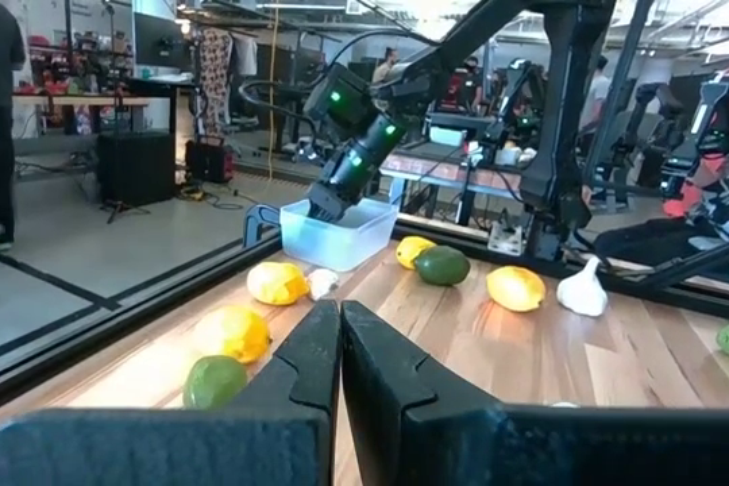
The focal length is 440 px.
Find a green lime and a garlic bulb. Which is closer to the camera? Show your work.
Green lime: at (216, 380), depth ≈ 31.0 cm
Garlic bulb: at (583, 297), depth ≈ 55.2 cm
Comparison: 31.0 < 55.2
Closer: green lime
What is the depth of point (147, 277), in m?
2.45
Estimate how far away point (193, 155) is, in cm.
449.4
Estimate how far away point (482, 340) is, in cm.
47.2
